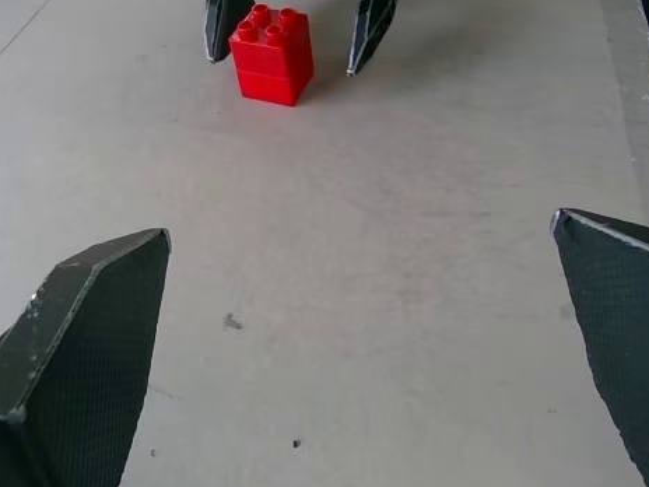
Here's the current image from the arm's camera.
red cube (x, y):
(270, 55)
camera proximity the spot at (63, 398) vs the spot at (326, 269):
spot at (63, 398)
